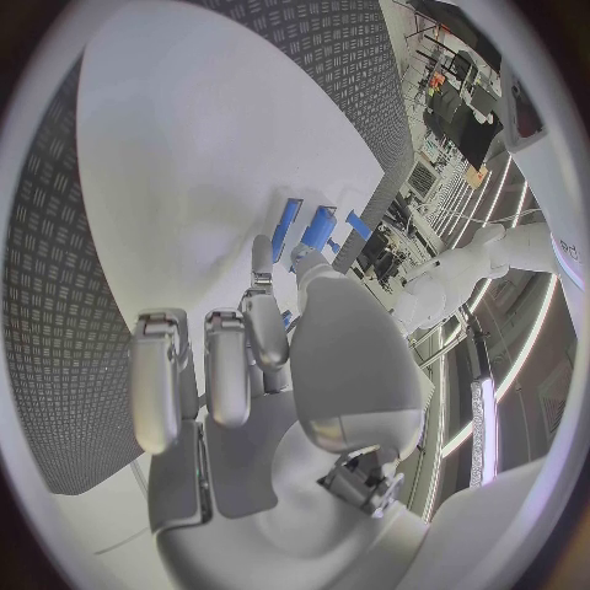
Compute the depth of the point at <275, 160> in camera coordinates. 92 mm
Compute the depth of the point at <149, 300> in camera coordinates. 86 mm
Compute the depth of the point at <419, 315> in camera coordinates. 272 mm
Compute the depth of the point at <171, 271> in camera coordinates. 88 mm
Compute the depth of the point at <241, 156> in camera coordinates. 75 mm
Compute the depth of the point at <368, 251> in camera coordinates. 1921 mm
